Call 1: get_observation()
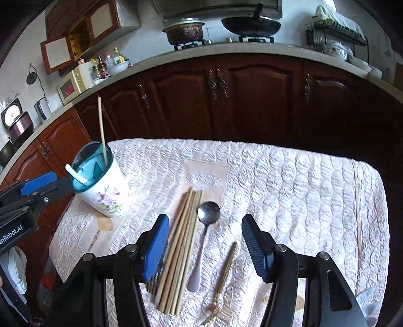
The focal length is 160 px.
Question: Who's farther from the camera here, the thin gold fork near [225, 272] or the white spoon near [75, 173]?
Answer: the white spoon

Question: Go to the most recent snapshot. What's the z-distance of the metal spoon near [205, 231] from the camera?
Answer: 26 centimetres

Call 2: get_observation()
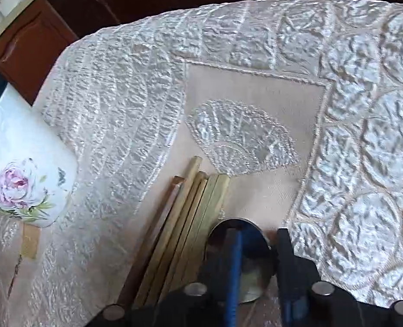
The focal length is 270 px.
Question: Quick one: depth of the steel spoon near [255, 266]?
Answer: 11 centimetres

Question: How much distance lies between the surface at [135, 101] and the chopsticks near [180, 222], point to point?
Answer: 12 centimetres

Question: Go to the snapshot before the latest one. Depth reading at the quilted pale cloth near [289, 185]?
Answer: 27 centimetres

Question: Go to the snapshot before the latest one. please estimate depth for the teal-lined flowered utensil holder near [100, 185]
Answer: 24 centimetres

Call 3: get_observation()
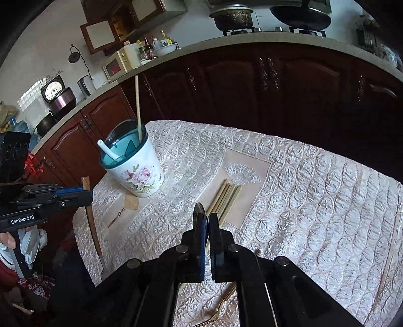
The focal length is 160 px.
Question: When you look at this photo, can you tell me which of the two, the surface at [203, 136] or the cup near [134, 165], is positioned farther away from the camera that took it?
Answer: the surface at [203, 136]

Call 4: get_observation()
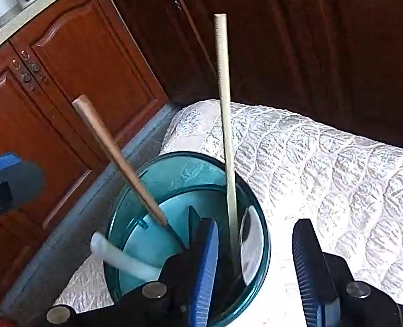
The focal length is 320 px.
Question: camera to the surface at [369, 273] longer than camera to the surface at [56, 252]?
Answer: nope

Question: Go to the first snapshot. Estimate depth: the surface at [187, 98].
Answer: 72 centimetres

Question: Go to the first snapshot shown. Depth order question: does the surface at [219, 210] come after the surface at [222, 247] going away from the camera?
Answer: yep

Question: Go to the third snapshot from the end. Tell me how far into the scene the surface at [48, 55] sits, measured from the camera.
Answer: 108 centimetres

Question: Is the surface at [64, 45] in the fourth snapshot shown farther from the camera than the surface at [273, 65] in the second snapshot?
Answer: yep

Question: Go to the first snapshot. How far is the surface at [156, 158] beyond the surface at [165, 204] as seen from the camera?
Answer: 7 centimetres

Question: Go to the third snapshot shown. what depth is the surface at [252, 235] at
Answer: 22 centimetres

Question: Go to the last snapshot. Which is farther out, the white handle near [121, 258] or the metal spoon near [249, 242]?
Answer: the white handle

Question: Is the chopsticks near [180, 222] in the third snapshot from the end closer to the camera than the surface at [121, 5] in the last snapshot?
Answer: yep

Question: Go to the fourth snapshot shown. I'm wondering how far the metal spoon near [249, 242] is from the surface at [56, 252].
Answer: 133 centimetres

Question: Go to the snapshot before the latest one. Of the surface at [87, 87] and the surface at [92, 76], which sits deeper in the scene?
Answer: the surface at [92, 76]

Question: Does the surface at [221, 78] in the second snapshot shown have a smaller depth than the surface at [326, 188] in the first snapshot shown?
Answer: yep

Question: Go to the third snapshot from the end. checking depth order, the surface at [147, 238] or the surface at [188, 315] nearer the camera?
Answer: the surface at [188, 315]

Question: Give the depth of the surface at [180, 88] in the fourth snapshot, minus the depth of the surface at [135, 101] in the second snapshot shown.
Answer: 113 centimetres

